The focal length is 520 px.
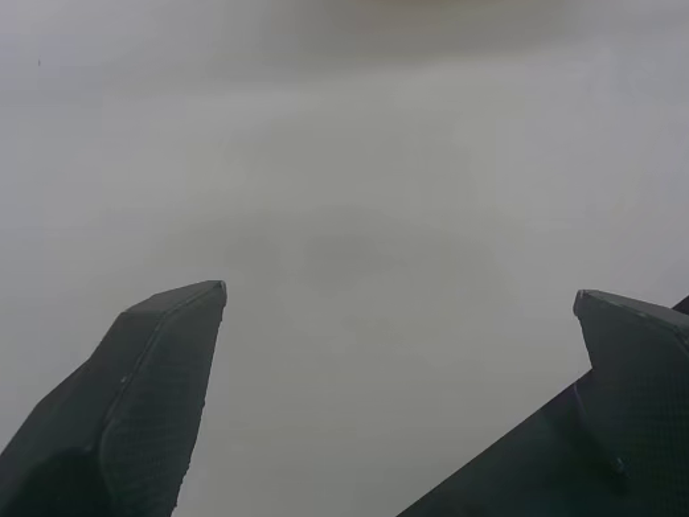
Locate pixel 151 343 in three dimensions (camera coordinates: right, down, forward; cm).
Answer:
(-2.5, 1.1, 6.8)

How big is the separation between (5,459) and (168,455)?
21 millimetres

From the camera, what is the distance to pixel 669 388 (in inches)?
2.71

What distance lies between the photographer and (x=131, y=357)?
66 millimetres

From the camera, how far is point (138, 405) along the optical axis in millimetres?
63

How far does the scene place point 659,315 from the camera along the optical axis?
7.8 centimetres

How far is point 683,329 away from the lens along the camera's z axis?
0.071 meters

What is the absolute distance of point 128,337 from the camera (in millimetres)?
70

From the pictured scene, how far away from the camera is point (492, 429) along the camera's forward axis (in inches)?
7.12

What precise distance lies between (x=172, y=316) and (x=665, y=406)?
0.070 meters

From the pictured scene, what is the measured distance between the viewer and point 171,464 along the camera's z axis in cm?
7.4

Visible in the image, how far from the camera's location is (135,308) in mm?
78

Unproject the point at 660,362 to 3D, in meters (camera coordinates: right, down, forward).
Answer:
(0.045, 0.015, 0.072)

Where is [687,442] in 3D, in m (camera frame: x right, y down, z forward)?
(0.044, 0.024, 0.064)
